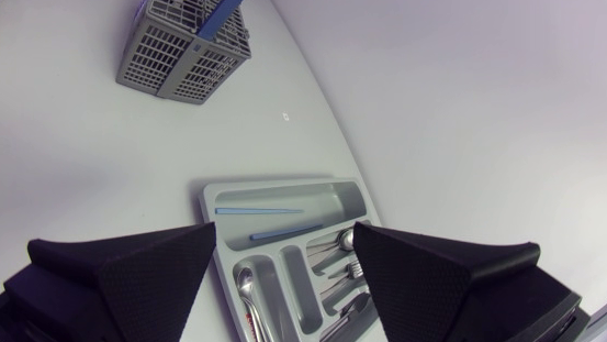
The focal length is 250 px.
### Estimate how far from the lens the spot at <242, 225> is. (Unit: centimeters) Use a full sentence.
The photo places the spot at <242, 225> at a depth of 32.2 centimeters.

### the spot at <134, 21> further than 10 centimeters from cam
Yes.

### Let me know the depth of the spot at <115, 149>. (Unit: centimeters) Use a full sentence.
The camera sees the spot at <115, 149> at a depth of 22.0 centimeters.

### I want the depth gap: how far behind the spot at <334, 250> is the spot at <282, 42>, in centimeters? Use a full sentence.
The spot at <282, 42> is farther from the camera than the spot at <334, 250> by 26.9 centimeters.

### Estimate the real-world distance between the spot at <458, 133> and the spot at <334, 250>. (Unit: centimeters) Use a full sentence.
The segment joining the spot at <458, 133> and the spot at <334, 250> has a length of 45.1 centimeters.

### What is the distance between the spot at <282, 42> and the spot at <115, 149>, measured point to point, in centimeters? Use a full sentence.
The segment joining the spot at <282, 42> and the spot at <115, 149> has a length of 64.8 centimeters.

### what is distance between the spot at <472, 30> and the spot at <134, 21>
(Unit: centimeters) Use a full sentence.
From the spot at <472, 30> to the spot at <134, 21> it is 79.1 centimeters.

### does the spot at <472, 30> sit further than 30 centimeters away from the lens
Yes.

